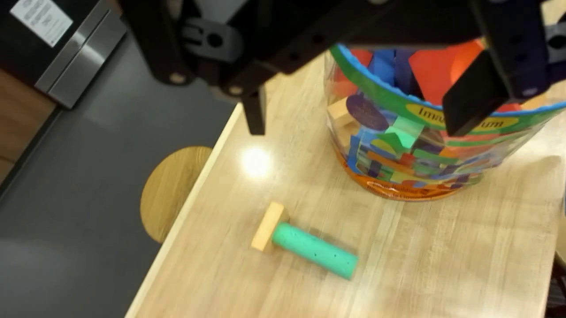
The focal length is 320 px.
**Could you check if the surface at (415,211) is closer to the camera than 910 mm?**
yes

